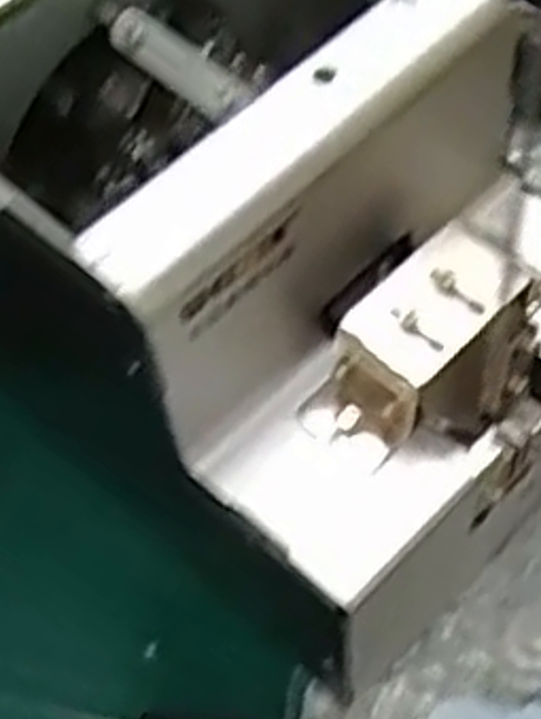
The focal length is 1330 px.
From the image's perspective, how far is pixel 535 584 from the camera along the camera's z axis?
1.223 ft

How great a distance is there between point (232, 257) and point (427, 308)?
0.184 ft

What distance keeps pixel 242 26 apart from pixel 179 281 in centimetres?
13.2

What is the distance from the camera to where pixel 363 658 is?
1.223 feet

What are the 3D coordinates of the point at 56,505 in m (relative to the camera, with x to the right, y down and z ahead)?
(-0.064, 0.044, 0.407)

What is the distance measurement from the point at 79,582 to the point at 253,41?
0.537ft

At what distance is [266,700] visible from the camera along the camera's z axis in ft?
1.205

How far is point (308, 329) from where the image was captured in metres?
0.333

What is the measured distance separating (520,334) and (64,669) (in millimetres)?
158

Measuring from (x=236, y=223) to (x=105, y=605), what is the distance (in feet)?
0.496

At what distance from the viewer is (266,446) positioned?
0.319 metres

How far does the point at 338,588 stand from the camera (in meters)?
0.302

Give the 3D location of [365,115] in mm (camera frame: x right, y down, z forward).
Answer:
(21, -52, 284)

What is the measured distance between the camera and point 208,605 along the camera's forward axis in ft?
1.262

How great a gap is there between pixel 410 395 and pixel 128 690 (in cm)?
12.5

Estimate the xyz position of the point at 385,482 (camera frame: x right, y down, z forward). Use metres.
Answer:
(0.027, 0.029, 0.315)

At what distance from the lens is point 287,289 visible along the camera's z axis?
330mm

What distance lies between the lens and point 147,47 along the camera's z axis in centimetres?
32.0
